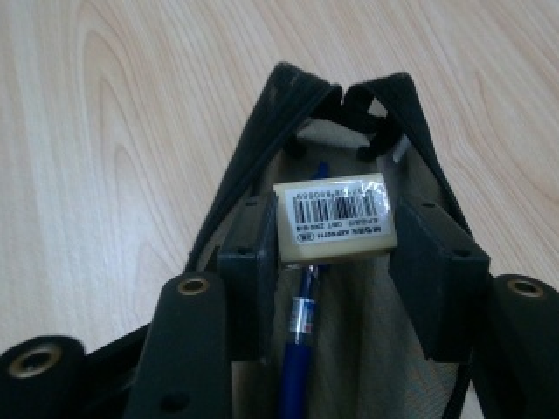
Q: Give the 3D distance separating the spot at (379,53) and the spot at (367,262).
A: 140 mm
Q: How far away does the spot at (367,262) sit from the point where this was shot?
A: 193 mm
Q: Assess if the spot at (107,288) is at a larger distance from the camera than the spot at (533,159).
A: no
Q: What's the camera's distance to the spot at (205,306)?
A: 65 mm
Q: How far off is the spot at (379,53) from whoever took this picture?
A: 244 mm
